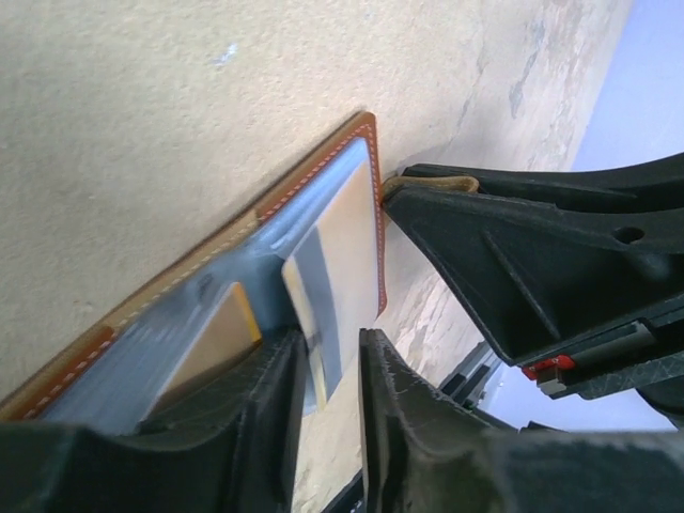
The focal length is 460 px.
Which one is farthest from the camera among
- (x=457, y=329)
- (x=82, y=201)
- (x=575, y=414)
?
(x=575, y=414)

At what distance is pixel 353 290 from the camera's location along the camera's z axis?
0.174 meters

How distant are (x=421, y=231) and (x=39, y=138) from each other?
5.08 inches

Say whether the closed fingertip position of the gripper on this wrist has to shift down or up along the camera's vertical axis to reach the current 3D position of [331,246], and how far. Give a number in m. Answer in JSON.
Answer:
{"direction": "up", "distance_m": 0.029}

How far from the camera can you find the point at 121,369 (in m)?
0.101

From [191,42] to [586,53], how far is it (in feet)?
1.408

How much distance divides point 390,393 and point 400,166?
0.118 meters

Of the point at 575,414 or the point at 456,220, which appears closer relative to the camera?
the point at 456,220

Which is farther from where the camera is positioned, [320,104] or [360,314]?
[360,314]

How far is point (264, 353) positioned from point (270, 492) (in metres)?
0.034

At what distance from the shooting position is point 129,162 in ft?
0.303

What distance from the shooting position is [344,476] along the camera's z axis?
0.282m

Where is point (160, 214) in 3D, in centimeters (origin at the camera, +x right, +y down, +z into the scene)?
(-4.0, -0.9, 10.3)

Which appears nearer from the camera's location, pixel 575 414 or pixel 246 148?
pixel 246 148

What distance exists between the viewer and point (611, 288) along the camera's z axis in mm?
156

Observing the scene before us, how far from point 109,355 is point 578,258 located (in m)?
0.146

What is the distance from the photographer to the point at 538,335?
6.86 inches

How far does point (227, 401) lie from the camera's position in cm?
9.0

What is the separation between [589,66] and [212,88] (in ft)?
1.523

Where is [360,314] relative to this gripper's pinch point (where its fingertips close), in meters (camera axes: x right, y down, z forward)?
(0.011, -0.002, 0.040)

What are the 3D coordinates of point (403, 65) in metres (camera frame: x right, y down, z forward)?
(0.022, -0.068, 0.162)

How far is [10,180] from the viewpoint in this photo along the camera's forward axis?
76 millimetres

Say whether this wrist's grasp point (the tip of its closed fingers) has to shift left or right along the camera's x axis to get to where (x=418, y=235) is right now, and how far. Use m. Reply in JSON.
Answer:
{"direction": "right", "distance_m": 0.033}

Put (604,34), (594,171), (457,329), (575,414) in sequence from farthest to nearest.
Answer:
1. (575,414)
2. (604,34)
3. (457,329)
4. (594,171)

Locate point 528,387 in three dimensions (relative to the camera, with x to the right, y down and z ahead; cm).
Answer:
(29.7, 20.8, 71.7)

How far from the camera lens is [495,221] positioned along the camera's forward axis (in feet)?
0.533

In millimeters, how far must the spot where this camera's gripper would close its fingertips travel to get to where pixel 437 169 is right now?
82
